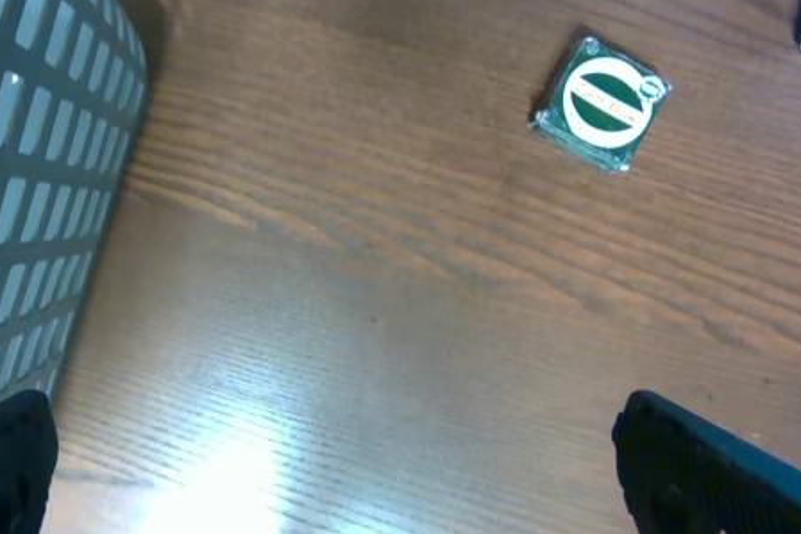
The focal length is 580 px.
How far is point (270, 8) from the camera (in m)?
0.39
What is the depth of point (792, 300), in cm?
37.4
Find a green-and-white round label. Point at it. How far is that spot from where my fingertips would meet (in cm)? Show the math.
Where the fingertips would meet: pixel (324, 426), depth ≈ 9.5 cm
Green-and-white round label: pixel (614, 95), depth ≈ 35.7 cm
Forward = object depth − fingertip depth = 35.7 − 9.5 = 26.2 cm
Right of the fingertips ≈ 17.6 cm
Down from the fingertips ≈ -11.1 cm
Total distance = √(forward² + right² + down²) = √(26.2² + 17.6² + (-11.1)²) = 33.5 cm
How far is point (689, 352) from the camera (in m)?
0.37
